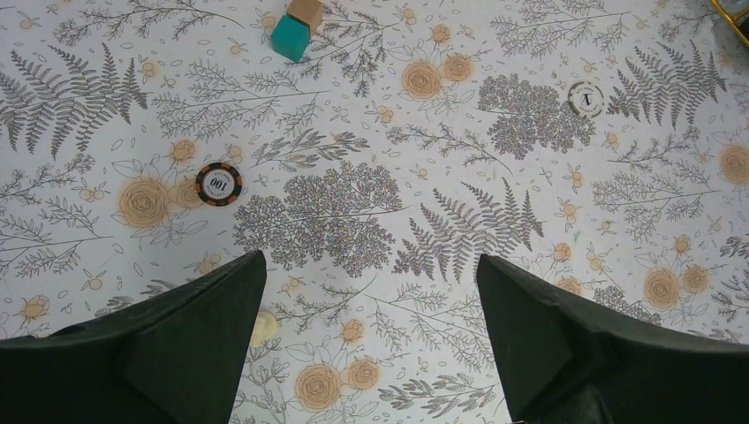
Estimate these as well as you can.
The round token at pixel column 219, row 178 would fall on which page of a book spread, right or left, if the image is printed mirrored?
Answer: right
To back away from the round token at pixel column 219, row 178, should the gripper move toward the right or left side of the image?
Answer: right
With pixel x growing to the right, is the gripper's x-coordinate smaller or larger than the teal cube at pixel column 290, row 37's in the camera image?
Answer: larger
